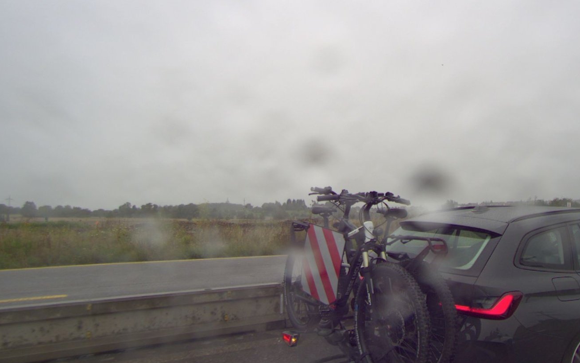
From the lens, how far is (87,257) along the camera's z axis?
11.7 metres

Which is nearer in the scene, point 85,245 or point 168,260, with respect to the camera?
point 168,260

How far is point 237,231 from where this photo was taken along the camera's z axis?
2527mm

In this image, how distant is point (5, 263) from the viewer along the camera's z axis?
36.4 ft

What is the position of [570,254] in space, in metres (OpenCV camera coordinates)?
(2.00, 0.50, 2.92)

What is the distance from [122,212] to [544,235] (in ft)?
103

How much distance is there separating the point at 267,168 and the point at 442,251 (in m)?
1.69

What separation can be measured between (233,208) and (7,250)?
11.7 metres

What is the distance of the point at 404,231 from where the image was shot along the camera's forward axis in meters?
2.65

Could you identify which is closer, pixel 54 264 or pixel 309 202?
pixel 54 264

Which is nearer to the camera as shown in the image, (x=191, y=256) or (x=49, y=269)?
(x=49, y=269)

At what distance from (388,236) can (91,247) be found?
11.1 m

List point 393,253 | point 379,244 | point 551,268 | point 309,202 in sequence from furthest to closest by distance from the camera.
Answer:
1. point 309,202
2. point 551,268
3. point 379,244
4. point 393,253

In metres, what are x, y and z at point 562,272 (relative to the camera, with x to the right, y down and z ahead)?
(1.97, 0.63, 2.96)

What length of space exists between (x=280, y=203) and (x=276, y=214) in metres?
0.09

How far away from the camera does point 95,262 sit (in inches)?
408

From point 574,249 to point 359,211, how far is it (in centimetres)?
164

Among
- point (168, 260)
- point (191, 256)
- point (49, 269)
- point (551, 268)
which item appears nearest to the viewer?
point (551, 268)

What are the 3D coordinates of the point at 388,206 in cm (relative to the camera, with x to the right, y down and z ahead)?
(83, 20, 362)

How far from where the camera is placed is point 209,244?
2597mm

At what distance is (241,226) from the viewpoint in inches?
101

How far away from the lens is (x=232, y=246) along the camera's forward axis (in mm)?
2368

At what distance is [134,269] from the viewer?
938 cm
